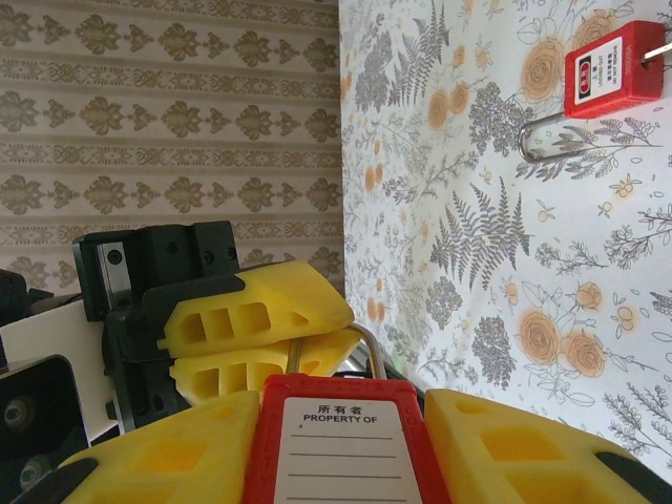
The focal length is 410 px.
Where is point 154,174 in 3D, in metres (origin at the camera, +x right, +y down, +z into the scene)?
(-0.344, -0.143, 0.761)

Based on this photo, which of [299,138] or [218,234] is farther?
[299,138]

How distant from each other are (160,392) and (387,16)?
55.1 centimetres

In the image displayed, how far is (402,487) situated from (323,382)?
2.8cm

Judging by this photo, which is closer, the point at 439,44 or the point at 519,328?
the point at 519,328

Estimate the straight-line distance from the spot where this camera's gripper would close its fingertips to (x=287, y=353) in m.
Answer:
0.048

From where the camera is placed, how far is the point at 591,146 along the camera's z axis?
0.835 ft

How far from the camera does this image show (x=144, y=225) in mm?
761

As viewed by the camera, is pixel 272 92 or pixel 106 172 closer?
pixel 106 172

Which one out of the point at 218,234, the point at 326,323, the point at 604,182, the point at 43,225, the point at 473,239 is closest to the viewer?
the point at 326,323

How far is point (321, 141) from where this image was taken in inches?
33.15

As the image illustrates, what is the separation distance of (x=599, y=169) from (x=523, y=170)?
0.219 feet

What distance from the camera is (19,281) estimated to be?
0.193 metres

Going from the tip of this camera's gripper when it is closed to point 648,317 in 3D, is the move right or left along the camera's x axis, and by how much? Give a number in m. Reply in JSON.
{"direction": "right", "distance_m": 0.170}

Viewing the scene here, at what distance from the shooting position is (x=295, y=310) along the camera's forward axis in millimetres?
134

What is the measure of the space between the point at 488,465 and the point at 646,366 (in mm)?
227

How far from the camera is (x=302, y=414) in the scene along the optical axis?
8.5cm

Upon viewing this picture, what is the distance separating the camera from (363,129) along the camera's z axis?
0.651 metres

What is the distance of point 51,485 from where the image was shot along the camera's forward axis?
0.057 metres

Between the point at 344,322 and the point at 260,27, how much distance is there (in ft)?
2.689

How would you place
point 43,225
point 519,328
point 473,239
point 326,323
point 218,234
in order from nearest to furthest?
point 326,323 → point 218,234 → point 519,328 → point 473,239 → point 43,225

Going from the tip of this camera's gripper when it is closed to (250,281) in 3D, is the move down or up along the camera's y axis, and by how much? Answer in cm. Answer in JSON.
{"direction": "up", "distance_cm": 2.5}

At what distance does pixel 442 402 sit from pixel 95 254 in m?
0.145

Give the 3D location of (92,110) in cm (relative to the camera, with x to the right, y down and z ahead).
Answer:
(-44.1, -25.2, 72.6)

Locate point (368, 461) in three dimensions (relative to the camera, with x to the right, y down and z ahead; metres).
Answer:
(0.005, 0.039, 0.076)

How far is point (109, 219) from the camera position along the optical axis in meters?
0.745

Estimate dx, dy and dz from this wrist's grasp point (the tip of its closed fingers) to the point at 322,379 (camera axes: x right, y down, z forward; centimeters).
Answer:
(-0.5, -0.6, 0.1)
